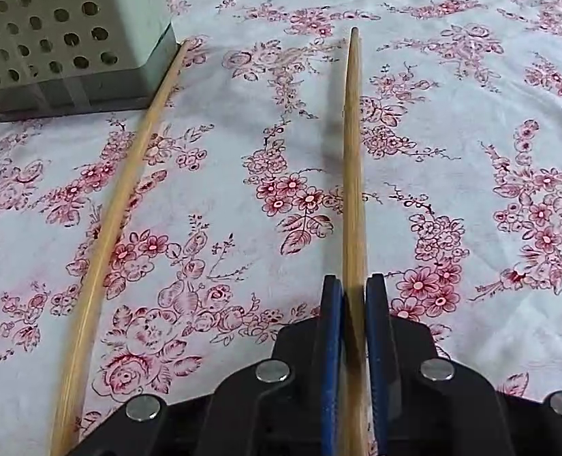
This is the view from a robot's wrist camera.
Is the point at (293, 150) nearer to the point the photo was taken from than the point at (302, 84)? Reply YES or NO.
YES
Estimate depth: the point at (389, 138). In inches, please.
6.8 in
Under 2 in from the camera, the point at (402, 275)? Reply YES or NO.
NO
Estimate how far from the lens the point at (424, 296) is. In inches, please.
5.1 in
